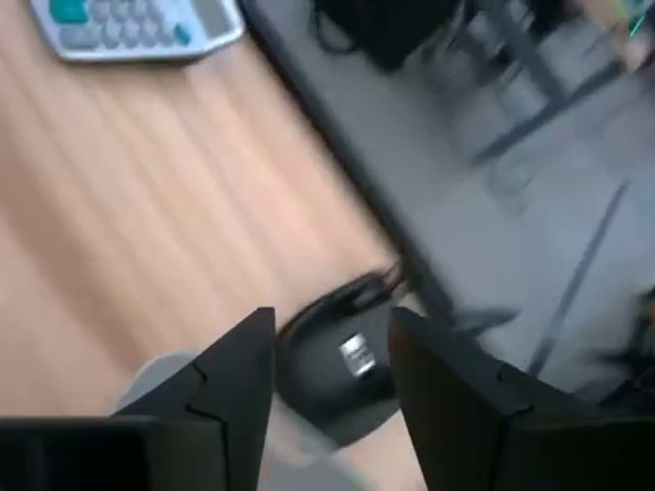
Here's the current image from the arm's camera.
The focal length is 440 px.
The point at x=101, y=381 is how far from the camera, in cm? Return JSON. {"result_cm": 23.0}
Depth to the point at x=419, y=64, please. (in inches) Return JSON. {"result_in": 110.0}
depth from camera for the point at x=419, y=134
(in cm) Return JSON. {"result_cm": 242.3}
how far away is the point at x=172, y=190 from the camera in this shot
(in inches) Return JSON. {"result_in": 12.2}
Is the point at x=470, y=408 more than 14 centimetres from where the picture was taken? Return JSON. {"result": false}
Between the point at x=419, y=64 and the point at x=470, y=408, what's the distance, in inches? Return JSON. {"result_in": 118.3}
